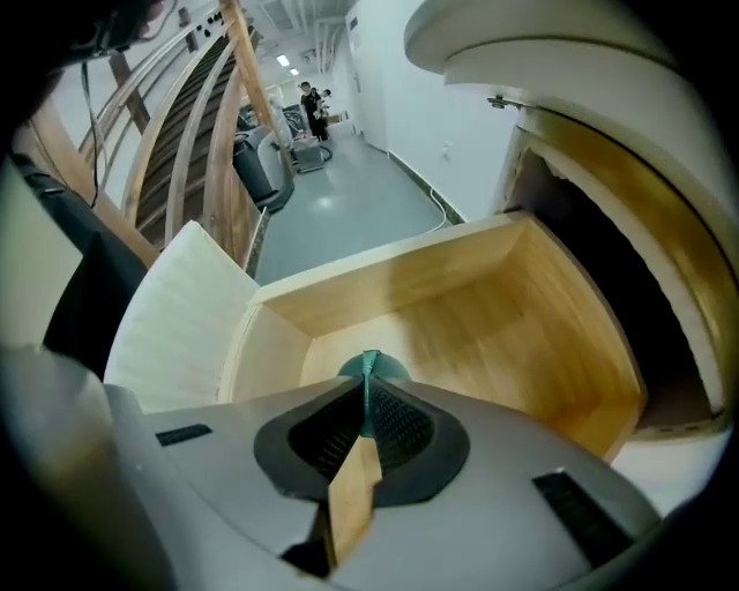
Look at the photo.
<question>Please determine how far apart the open wooden drawer at [495, 328] and pixel [475, 241] are. In centimeters, please.</question>
<answer>11 cm.</answer>
<question>is the open wooden drawer at [495, 328] closer than 10 cm to the camera
Write 1 for yes and 0 for no.</question>
<answer>0</answer>
<question>What distance is pixel [393, 252] from the camera at in centimeters?</question>
<answer>14 cm.</answer>
<question>Compute the depth of pixel [218, 327] in camera coordinates. In centimeters, please.</question>
<answer>10 cm.</answer>
